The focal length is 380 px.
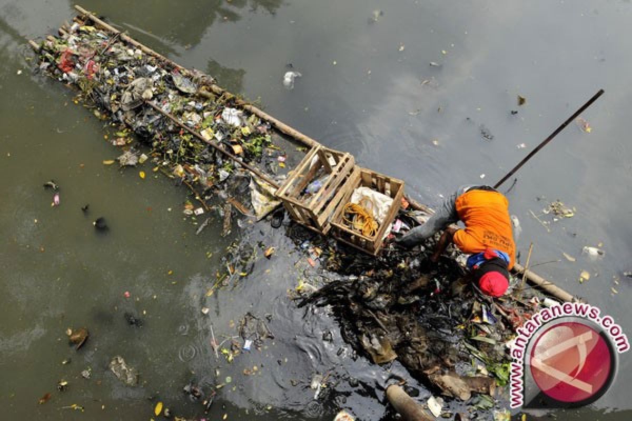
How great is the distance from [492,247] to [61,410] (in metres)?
5.24

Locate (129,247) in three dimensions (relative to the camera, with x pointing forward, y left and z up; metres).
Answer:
(5.40, 2.66, -0.52)

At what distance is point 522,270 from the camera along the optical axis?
4.70 m

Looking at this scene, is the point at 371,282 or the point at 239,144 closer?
the point at 371,282

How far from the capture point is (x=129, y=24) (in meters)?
7.33

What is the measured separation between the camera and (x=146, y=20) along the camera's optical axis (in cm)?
734

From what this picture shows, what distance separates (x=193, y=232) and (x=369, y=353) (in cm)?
290

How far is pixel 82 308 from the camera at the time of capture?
5059 mm

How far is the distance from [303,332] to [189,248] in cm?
200

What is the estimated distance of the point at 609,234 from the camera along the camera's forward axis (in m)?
5.02

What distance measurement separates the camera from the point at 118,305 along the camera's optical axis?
5.04m

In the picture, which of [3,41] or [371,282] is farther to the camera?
[3,41]

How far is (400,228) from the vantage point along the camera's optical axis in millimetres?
4918

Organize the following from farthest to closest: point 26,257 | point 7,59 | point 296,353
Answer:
point 7,59 > point 26,257 > point 296,353

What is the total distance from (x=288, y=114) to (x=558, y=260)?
435cm

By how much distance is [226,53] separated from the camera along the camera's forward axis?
269 inches

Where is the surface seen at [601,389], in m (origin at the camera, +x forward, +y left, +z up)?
(4.31, -3.25, -2.04)

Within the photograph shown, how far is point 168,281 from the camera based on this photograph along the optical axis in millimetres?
5117

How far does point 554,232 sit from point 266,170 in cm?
406

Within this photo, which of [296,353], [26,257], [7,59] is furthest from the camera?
[7,59]

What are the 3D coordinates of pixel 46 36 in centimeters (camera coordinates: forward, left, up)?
(736, 522, 338)

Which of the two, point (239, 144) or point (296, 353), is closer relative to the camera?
point (296, 353)

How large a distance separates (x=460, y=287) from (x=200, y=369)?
10.7 feet
